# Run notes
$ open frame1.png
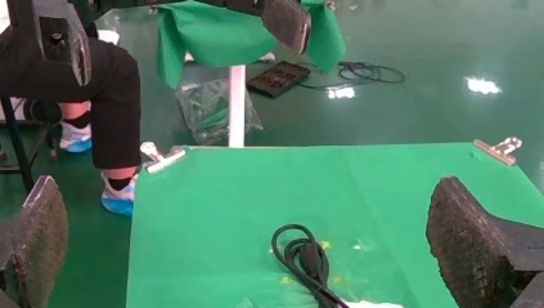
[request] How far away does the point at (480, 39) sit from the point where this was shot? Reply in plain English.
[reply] The estimated depth of the point at (480, 39) from the camera is 3.32m.
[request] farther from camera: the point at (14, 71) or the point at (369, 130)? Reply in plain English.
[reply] Comparing the point at (369, 130) and the point at (14, 71), the more distant object is the point at (369, 130).
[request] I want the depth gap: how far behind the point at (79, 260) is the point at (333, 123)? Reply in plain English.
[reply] The extra depth of the point at (333, 123) over the point at (79, 260) is 0.78m.
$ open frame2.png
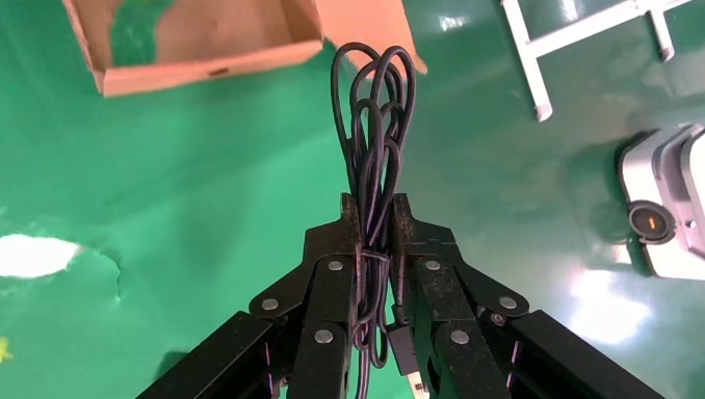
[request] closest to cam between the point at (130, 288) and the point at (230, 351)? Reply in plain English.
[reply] Between the point at (130, 288) and the point at (230, 351), the one more in the foreground is the point at (230, 351).
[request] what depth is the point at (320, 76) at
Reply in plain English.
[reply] The point at (320, 76) has a depth from the camera of 0.44m.
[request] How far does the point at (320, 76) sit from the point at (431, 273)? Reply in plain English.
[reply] From the point at (431, 273) to the point at (320, 76) it is 0.36m.
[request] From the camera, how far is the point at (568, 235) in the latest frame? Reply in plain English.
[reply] The camera is separated from the point at (568, 235) in the latest frame by 1.48m.
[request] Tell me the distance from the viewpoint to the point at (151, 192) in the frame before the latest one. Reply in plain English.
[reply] The range from the camera to the point at (151, 192) in the frame before the latest one is 0.84m.
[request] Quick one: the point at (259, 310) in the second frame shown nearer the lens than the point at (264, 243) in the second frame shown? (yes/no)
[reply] yes
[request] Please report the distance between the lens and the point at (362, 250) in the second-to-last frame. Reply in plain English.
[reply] The camera is separated from the point at (362, 250) in the second-to-last frame by 0.76m.
